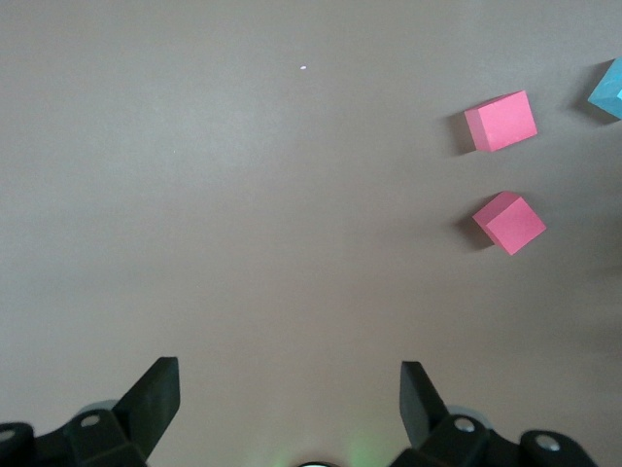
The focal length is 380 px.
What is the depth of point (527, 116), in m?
0.480
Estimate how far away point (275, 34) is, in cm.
53.1
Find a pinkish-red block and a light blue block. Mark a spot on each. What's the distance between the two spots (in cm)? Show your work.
Pinkish-red block: pixel (501, 122), depth ≈ 48.4 cm
Light blue block: pixel (605, 96), depth ≈ 48.9 cm
Offset across the image ≈ 14.3 cm
Depth offset = 48.9 - 48.4 = 0.5 cm
Straight-line distance = √(offset across the image² + depth offset²) = √(14.3² + 0.5²) = 14.3 cm
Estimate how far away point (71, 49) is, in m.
0.555
